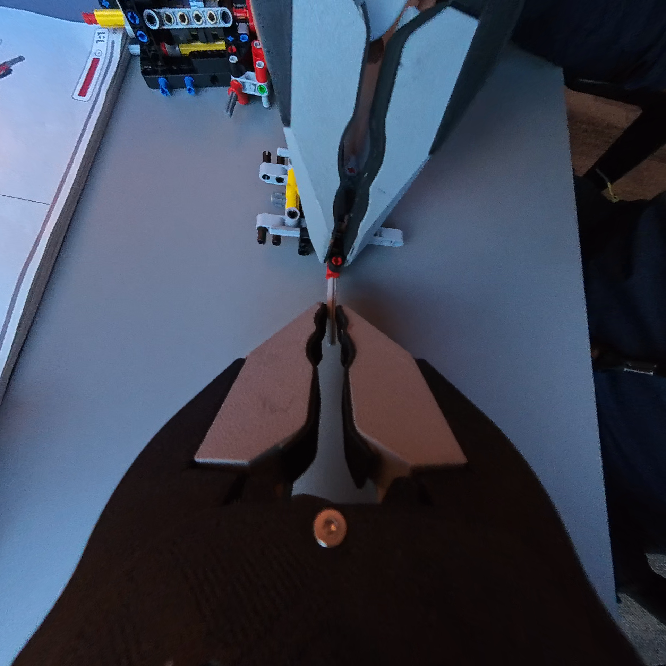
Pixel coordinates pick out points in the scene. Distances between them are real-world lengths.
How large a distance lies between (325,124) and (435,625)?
0.467 feet

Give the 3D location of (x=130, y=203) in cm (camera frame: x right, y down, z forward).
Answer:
(-12.1, -7.7, 16.7)

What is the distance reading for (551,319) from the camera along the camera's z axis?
18.5 centimetres

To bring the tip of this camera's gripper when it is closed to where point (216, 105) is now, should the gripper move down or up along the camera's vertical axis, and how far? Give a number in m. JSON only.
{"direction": "up", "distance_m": 0.138}

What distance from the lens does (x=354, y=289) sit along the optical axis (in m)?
0.174

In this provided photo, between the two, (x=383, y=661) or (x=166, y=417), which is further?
(x=166, y=417)

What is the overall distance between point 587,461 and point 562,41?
1.016ft

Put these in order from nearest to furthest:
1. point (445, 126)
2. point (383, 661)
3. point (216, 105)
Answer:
point (383, 661), point (445, 126), point (216, 105)

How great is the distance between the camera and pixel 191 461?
6.4 centimetres

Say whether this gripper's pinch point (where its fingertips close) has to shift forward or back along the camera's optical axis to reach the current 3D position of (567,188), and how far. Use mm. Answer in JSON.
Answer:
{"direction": "forward", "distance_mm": 58}

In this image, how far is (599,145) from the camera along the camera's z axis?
1148mm

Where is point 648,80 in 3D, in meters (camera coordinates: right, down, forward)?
(0.275, -0.220, 0.244)

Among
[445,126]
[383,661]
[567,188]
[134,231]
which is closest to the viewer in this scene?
[383,661]

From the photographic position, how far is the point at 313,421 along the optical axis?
0.075 meters

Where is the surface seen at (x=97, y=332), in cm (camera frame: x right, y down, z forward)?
(-12.6, 0.0, 15.0)

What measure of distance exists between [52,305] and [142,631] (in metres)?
0.176

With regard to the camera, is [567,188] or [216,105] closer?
[216,105]

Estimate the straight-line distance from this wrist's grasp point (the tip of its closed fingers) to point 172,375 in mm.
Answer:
94

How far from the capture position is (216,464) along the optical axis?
6.4 centimetres

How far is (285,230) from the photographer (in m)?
0.152

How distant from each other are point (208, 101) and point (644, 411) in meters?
0.388

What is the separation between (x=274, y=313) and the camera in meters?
0.164

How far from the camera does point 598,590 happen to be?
0.153 meters

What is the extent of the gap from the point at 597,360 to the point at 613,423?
5.8cm

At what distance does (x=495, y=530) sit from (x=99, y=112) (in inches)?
10.68

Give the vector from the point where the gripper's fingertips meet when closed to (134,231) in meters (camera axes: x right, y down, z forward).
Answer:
(-0.116, -0.044, 0.012)
